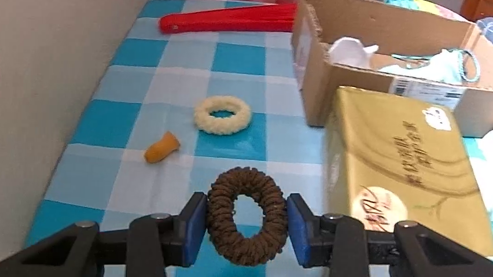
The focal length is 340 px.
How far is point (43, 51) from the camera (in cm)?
21.0
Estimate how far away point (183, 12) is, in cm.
43.4
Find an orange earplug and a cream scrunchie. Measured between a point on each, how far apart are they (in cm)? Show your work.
Orange earplug: pixel (168, 143), depth ≈ 25.1 cm
Cream scrunchie: pixel (206, 123), depth ≈ 27.4 cm
Gap in the image plane ≈ 3.0 cm
Depth gap = 27.4 − 25.1 = 2.3 cm
Straight-line distance = √(gap in the image plane² + depth gap²) = √(3.0² + 2.3²) = 3.8 cm
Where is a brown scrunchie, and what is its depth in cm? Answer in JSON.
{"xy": [252, 183], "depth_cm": 15.0}
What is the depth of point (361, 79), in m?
0.248
